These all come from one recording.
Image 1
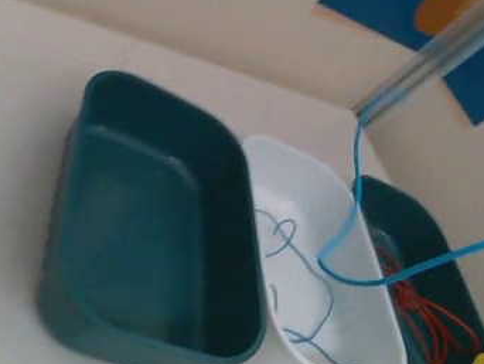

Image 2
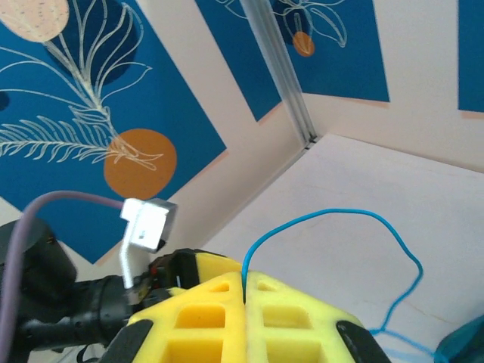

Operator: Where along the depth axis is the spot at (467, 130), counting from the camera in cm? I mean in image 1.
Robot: about 86.8 cm
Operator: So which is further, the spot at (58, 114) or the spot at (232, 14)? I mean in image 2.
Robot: the spot at (232, 14)
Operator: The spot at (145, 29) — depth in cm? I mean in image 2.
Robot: about 57.1 cm
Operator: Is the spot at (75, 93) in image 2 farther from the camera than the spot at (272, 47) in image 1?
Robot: no
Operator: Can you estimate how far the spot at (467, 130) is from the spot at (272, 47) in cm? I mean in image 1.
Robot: about 33.0 cm
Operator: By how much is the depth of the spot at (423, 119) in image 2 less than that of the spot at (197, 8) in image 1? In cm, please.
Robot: 8.5 cm
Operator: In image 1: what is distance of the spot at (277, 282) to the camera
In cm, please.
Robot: about 55.0 cm
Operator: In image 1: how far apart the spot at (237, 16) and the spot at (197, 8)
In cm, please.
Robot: about 5.7 cm
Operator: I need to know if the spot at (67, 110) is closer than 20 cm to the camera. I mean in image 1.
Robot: no
